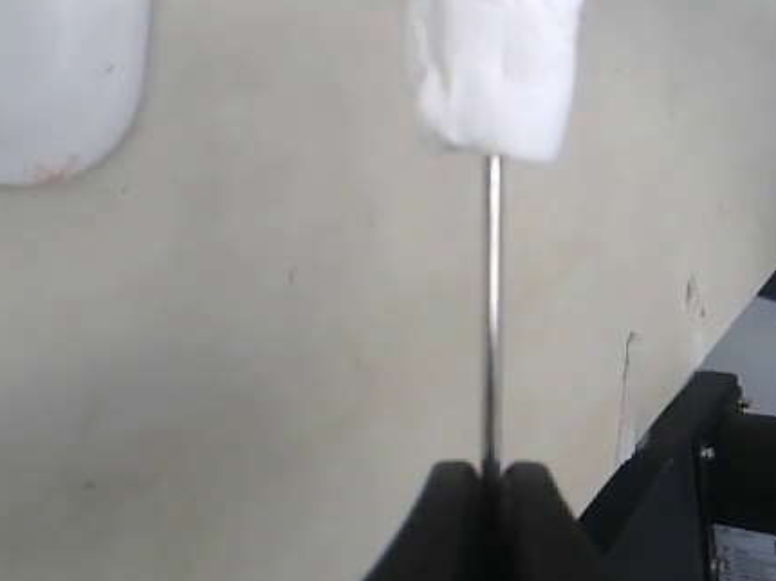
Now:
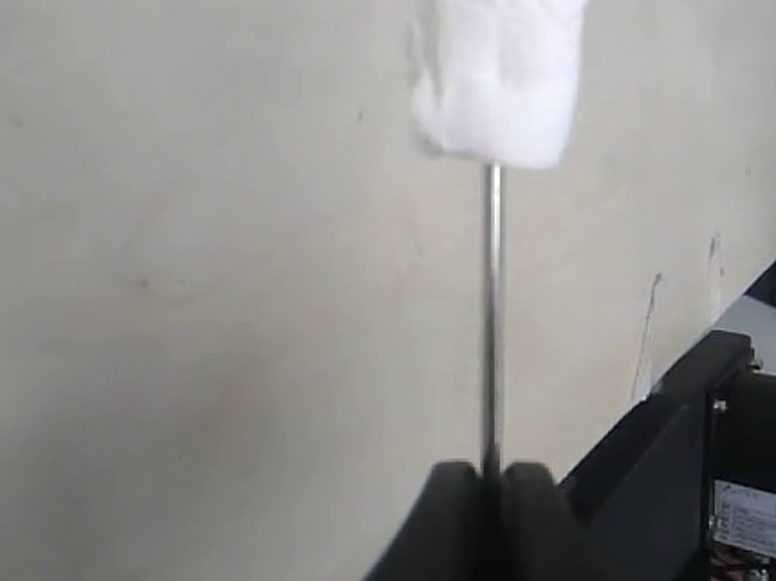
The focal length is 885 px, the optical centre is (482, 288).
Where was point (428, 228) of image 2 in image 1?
[373, 358]
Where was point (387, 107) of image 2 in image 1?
[316, 261]
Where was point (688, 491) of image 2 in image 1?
[686, 539]
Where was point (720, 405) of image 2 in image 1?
[708, 452]
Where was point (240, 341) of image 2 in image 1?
[191, 513]
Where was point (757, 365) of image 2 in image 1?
[745, 403]
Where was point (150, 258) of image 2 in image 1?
[93, 463]
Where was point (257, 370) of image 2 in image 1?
[210, 534]
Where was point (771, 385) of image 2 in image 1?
[758, 424]
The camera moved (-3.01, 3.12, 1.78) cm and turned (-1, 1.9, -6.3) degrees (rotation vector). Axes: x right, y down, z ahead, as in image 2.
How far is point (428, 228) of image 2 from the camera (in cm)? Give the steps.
In image 1: (373, 358)
Lens distortion: small
Corrected for the turn = (373, 358) rotated by (1, -1.9, 6.3) degrees = (337, 329)
Disparity in y = 329 - 228 = 101 px
Pixels from centre = 329 - 288 = 41 px
Depth = (focal length * move down - pixels from centre * move ahead) / disparity = (885 * 3.12 - 41 * 1.78) / 101 = (2761.2 - 72.98) / 101 = 2688.22 / 101 = 26.6 cm
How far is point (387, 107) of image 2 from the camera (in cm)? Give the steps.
In image 1: (316, 261)
Lens distortion: small
Corrected for the turn = (316, 261) rotated by (1, -1.9, 6.3) degrees = (290, 226)
Disparity in y = 226 - 107 = 119 px
Pixels from centre = 226 - 288 = -62 px
Depth = (focal length * move down - pixels from centre * move ahead) / disparity = (885 * 3.12 - (-62) * 1.78) / 119 = (2761.2 - (-110.36)) / 119 = 2871.56 / 119 = 24.1 cm
